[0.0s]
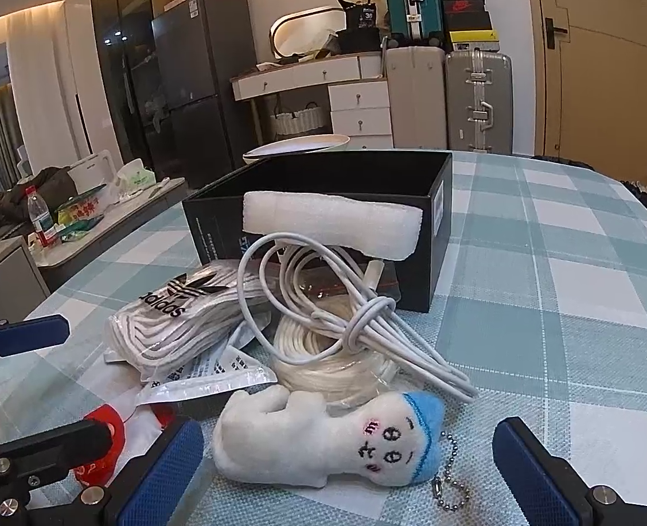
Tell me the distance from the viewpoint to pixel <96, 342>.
About 24 centimetres.
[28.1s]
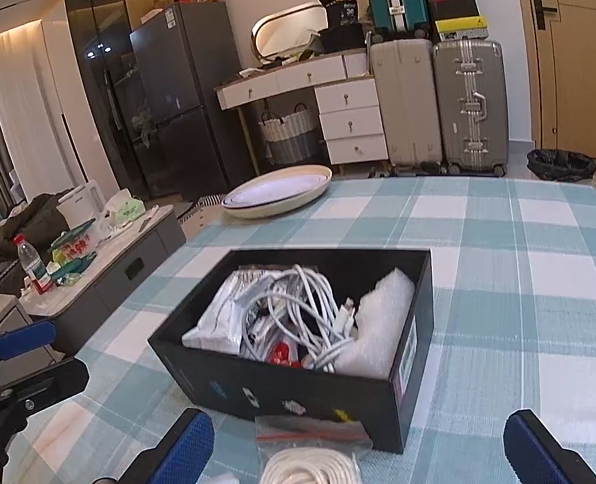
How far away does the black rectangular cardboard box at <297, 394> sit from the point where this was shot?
About 18 centimetres.
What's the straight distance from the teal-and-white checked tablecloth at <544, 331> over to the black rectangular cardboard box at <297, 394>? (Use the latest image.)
About 20 centimetres.
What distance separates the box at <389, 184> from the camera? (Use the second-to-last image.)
About 30 centimetres.
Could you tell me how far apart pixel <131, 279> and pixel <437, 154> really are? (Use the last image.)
About 155 centimetres.
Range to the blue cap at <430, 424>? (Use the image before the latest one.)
About 11 centimetres.
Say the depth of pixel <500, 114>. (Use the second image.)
About 147 centimetres.
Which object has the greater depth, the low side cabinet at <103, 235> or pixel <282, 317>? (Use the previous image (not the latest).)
The low side cabinet at <103, 235>.
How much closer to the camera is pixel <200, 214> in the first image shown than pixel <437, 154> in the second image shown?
151 centimetres.
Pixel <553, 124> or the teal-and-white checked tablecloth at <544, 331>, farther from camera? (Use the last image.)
Pixel <553, 124>.
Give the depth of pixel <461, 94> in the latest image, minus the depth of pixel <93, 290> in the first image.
119 centimetres.
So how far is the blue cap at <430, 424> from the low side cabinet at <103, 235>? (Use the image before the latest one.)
About 102 centimetres.
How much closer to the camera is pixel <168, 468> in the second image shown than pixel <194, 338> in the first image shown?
9 centimetres.
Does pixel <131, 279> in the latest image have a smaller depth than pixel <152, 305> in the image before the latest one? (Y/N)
N.
